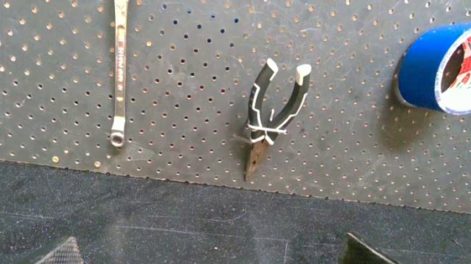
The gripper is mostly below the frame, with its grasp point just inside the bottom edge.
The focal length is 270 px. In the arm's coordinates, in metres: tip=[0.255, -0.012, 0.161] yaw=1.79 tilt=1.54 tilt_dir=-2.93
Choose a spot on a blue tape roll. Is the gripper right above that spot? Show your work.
Blue tape roll: pixel (441, 68)
Spot straight below the gripper: below the image
Gap right in the image ≈ 0.226 m
Gap up in the image ≈ 0.239 m
Image right, in the arm's axes = (cos(yaw), sin(yaw)) = (cos(1.79), sin(1.79)) = (-0.217, 0.976)
Image up, in the arm's axes = (-sin(yaw), cos(yaw)) = (-0.976, -0.217)
Move = gap right × image right + gap up × image up = 0.226 × (-0.217, 0.976) + 0.239 × (-0.976, -0.217) = (-0.282, 0.169) m
Target = tip + move = (0.255, -0.012) + (-0.282, 0.169) = (-0.027, 0.157) m
Distance to move = √((-0.282)² + 0.169²) = 0.329 m
Lined up (within 0.02 m)? 0.329 ≥ 0.02, so no
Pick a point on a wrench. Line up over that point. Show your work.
Wrench: pixel (118, 71)
Spot straight below the gripper: below the image
Gap right in the image ≈ -0.111 m
Gap up in the image ≈ 0.235 m
Image right, in the arm's axes = (cos(yaw), sin(yaw)) = (cos(1.79), sin(1.79)) = (-0.217, 0.976)
Image up, in the arm's axes = (-sin(yaw), cos(yaw)) = (-0.976, -0.217)
Move = gap right × image right + gap up × image up = -0.111 × (-0.217, 0.976) + 0.235 × (-0.976, -0.217) = (-0.205, -0.159) m
Target = tip + move = (0.255, -0.012) + (-0.205, -0.159) = (0.050, -0.171) m
Distance to move = √((-0.205)² + (-0.159)²) = 0.259 m
Lined up before the move (within 0.02 m)? 0.259 ≥ 0.02, so no
